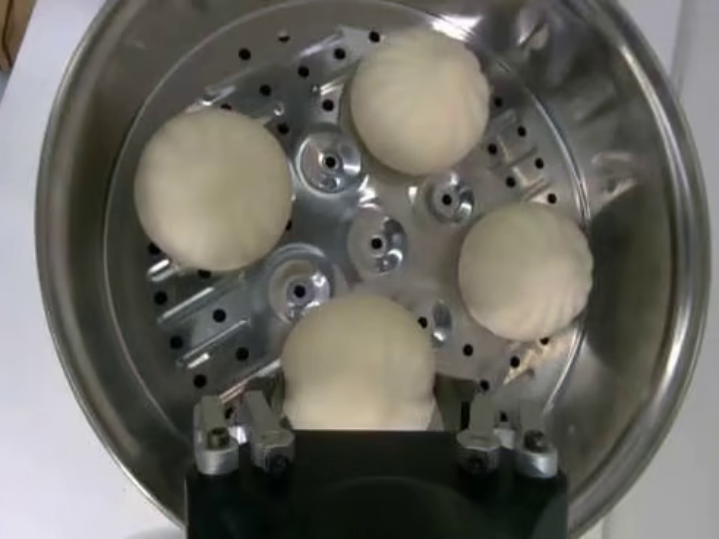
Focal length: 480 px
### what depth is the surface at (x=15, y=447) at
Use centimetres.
The surface at (x=15, y=447) sits about 33.7cm away.

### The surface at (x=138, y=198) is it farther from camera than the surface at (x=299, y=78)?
no

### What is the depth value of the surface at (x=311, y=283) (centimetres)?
25.5cm, roughly.

